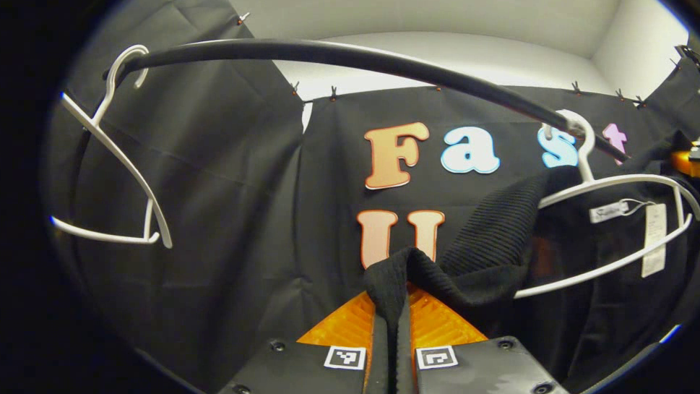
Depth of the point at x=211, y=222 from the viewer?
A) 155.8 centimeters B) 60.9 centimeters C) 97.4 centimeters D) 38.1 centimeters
B
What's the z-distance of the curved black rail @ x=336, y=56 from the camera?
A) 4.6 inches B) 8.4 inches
A
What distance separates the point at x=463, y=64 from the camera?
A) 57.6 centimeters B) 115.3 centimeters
B
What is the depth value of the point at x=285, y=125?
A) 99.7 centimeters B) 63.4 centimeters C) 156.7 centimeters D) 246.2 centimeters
A
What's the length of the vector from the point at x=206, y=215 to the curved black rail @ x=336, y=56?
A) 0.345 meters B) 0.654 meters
B
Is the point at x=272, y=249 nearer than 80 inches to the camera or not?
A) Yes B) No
A
